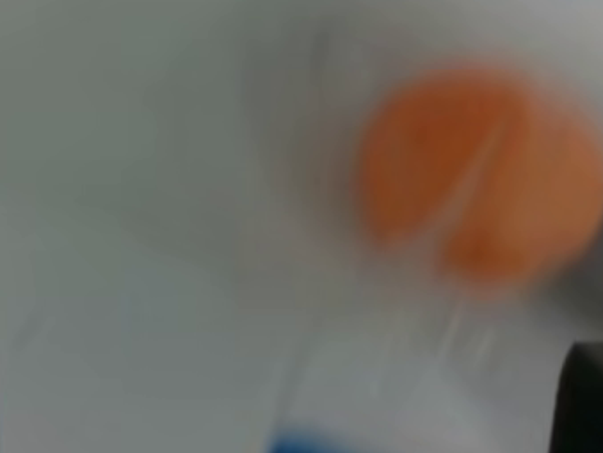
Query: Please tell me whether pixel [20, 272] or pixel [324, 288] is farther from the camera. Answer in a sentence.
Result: Pixel [324, 288] is deeper.
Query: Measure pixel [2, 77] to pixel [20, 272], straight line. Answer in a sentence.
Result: My estimate is 58 millimetres.
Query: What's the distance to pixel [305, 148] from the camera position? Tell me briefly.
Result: Looks like 341 millimetres.
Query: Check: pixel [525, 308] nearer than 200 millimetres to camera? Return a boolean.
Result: false
